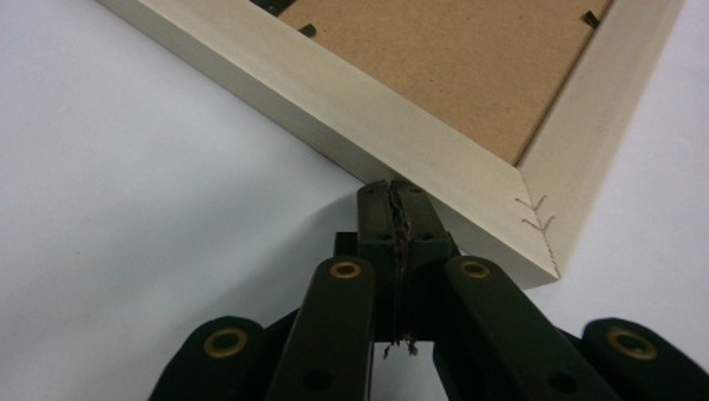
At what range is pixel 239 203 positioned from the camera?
13.4cm

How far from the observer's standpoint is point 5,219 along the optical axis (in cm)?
11.9

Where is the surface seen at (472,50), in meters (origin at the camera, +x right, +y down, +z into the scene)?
(0.060, -0.077, 0.184)

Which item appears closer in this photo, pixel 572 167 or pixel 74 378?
pixel 74 378

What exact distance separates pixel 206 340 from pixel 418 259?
0.045 m

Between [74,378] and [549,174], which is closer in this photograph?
[74,378]

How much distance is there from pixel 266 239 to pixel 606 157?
13.9 cm

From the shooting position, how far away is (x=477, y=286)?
6.8 cm

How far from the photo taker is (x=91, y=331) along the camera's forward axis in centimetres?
11.2

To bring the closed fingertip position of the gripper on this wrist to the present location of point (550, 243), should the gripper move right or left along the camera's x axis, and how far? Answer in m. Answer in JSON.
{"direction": "right", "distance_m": 0.061}

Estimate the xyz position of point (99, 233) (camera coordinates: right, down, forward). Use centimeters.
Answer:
(-8.8, 1.1, 12.4)

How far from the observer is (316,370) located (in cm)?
5.0

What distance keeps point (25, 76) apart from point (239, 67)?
8.7 cm

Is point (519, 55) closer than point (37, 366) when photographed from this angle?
No

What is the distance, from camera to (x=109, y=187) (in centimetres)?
13.0

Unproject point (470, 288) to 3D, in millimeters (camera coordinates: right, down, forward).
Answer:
(22, 16, 68)

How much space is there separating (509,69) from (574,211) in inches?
3.35

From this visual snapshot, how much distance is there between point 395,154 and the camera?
0.118m

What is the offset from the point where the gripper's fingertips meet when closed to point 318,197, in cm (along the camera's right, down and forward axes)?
(-2.3, -0.9, 2.5)

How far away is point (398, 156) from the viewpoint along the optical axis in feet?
0.387

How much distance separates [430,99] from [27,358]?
0.173m

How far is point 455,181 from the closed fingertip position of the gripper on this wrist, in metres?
0.029

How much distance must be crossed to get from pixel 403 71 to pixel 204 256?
0.394 feet

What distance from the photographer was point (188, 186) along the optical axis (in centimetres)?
13.4

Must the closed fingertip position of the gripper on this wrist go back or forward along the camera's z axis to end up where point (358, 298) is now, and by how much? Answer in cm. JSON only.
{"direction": "back", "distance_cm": 4.9}
